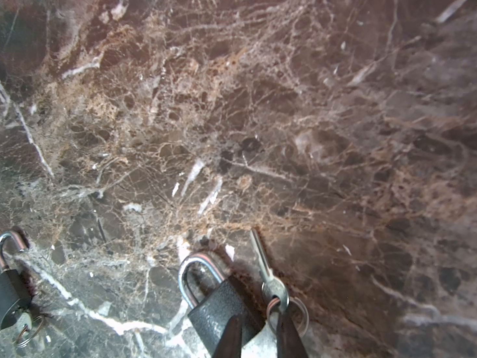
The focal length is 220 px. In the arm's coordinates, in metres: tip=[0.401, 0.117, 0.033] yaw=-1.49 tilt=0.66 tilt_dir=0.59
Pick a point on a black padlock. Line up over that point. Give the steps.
Black padlock: pixel (214, 307)
Going straight down, the gripper lands at: (261, 319)
Error right in the picture ≈ -0.023 m
Error up in the picture ≈ 0.003 m
Picture right, in the arm's axes = (cos(yaw), sin(yaw)) = (cos(-1.49), sin(-1.49)) = (0.081, -0.997)
Picture up, in the arm's axes = (-sin(yaw), cos(yaw)) = (0.997, 0.081)
Move = error right × picture right + error up × picture up = -0.023 × (0.081, -0.997) + 0.003 × (0.997, 0.081) = (0.001, 0.023) m
Target = tip + move = (0.401, 0.117) + (0.001, 0.023) = (0.402, 0.140) m
Distance to move = √(0.001² + 0.023²) = 0.023 m
Lined up before moving (within 0.02 m)? 0.023 ≥ 0.02, so no
